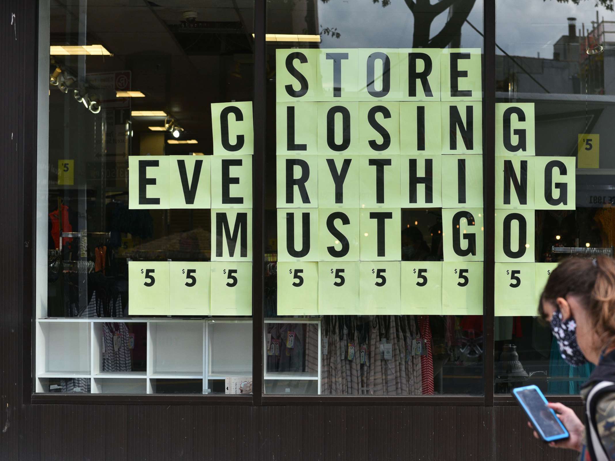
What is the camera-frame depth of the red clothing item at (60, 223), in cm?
504.7
